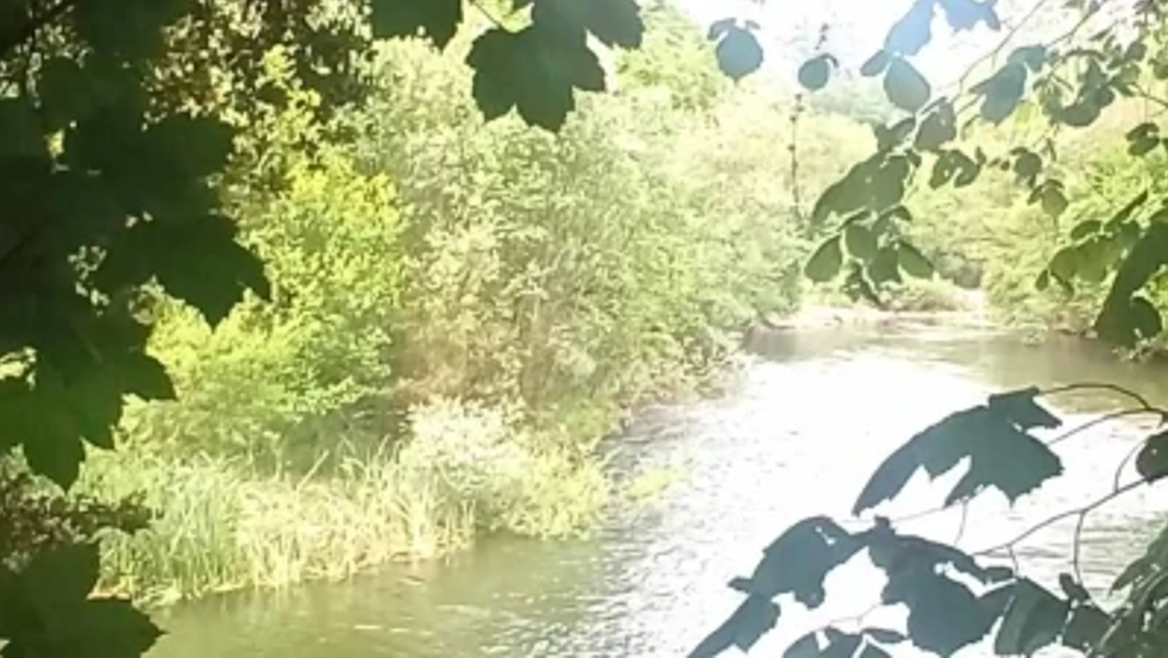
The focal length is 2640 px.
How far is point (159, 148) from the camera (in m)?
1.354
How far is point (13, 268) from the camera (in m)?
1.288
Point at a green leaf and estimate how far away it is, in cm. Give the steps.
Pixel: (978, 450)
Endpoints: (858, 497), (1057, 424)
Size in pixels = sqrt((1057 - 858)^2 + (497 - 424)^2) = 212 px
True size: about 13.0 cm
Depth = focal length * true size / size in pixels = 2640 * 13.0 / 212 = 161.9 cm
